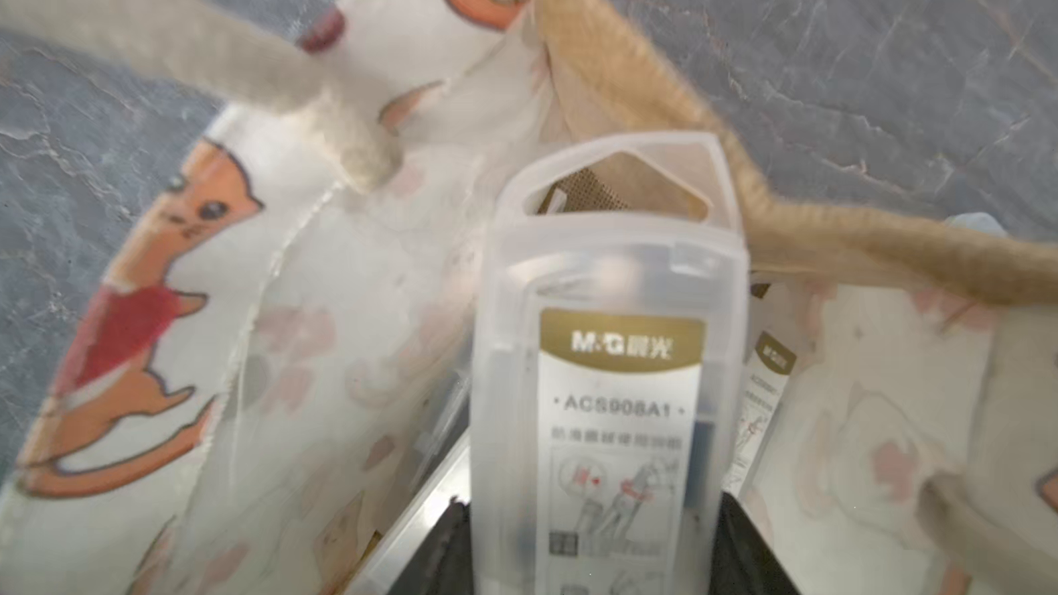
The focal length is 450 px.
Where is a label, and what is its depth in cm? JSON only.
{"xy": [617, 364], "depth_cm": 6.4}
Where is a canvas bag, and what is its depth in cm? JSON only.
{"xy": [175, 585], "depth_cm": 10.2}
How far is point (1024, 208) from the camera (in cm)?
21.4
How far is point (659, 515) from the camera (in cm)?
7.0
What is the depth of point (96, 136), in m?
0.214
